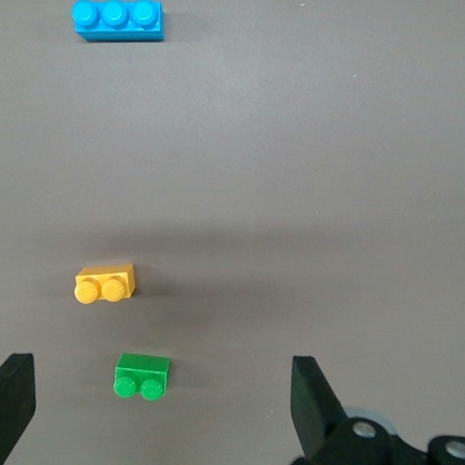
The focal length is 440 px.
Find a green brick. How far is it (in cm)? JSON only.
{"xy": [142, 377], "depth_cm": 52.2}
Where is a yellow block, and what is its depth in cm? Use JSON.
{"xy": [105, 284], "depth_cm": 49.5}
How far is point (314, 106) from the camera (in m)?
0.514
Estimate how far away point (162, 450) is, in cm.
58.2
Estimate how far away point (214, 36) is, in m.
0.506
